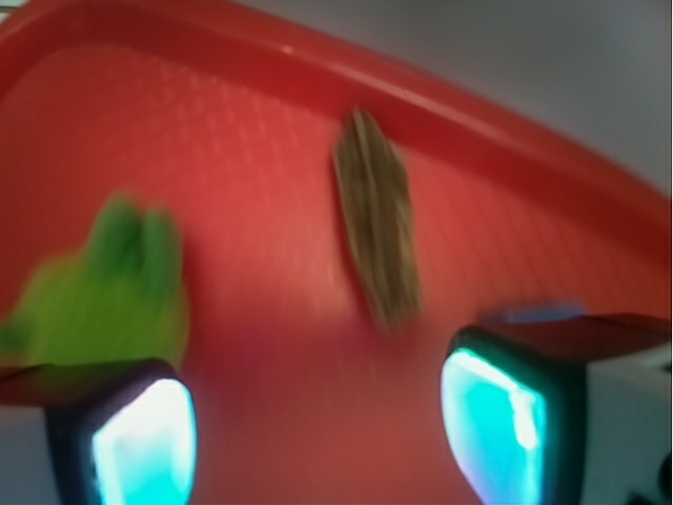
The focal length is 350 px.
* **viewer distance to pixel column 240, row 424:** 10.4 centimetres
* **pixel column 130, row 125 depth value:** 11.6 centimetres
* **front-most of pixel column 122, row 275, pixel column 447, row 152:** pixel column 122, row 275
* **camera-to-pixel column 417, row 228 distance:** 11.7 centimetres
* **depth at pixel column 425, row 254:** 11.6 centimetres
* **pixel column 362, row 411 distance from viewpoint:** 10.7 centimetres
